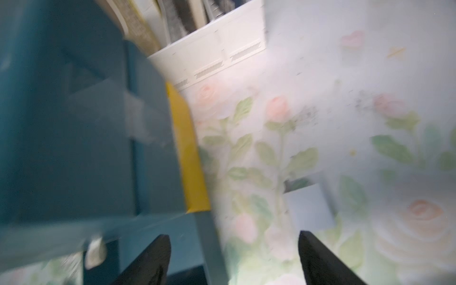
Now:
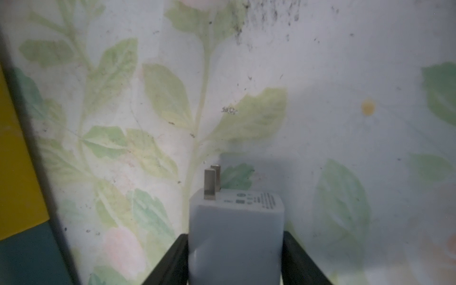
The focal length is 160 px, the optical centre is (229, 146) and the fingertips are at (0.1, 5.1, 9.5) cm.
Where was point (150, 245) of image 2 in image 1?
[259, 222]
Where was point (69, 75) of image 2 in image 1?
[222, 148]
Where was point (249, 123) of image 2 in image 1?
[303, 161]
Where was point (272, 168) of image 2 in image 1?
[316, 179]
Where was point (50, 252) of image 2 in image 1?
[212, 226]
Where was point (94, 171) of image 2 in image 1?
[231, 187]
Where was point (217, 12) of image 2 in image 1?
[284, 123]
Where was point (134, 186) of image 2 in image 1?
[251, 192]
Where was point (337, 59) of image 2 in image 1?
[335, 136]
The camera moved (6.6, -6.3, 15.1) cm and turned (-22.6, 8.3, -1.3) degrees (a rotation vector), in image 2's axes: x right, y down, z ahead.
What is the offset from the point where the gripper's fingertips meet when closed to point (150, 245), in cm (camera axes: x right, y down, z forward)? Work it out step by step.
Same point in image 1: (259, 222)
Lens distortion: small
Corrected for the turn = (259, 222) rotated by (22.6, -8.3, 1.3) degrees = (233, 154)
Shift in y = 154 - 245 = -91 px
Pixels from centre = 154 - 146 = 8 px
Depth = (focal length × move down - pixels from centre × move ahead) / shift = (160 × (-6.3) - 8 × 15.1) / (-91) = (-1008 - 120.8) / (-91) = -1128.8 / (-91) = 12.4 cm
Right of the camera ≈ -6.1 cm
Down from the camera ≈ 7.2 cm
From the fingertips = (right, down, depth) - fingertips = (-6.1, 7.2, 12.4) - (0.1, 5.1, 9.5) = (-6.2, 2.1, 2.9) cm
Between the fingers? no
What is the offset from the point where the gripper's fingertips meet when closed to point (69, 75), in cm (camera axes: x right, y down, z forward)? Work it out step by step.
Same point in image 1: (222, 148)
Lens distortion: small
Corrected for the turn = (222, 148) rotated by (22.6, -8.3, 1.3) degrees = (197, 81)
Shift in x = 197 - 69 = 128 px
Pixels from centre = 197 - 229 = -32 px
Depth = (focal length × move right - pixels from centre × move ahead) / shift = (160 × 6.6 - (-32) × 15.1) / 128 = (1056 - (-483.2)) / 128 = 1539.2 / 128 = 12.0 cm
Right of the camera ≈ -12.0 cm
Down from the camera ≈ -5.0 cm
From the fingertips = (right, down, depth) - fingertips = (-12.0, -5.0, 12.0) - (0.1, 5.1, 9.5) = (-12.1, -10.1, 2.5) cm
Between the fingers? no
